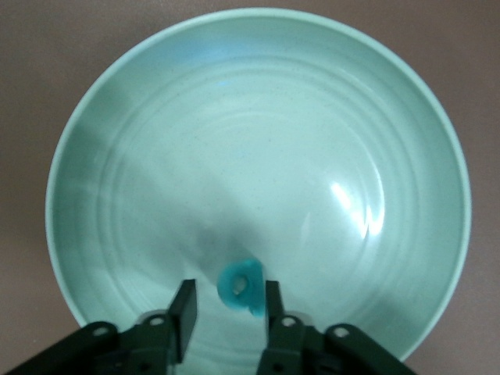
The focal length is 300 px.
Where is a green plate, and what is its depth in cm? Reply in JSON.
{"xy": [391, 141], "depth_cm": 14.4}
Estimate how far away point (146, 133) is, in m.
0.148
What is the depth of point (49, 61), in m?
0.150
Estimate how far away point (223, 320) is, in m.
0.171
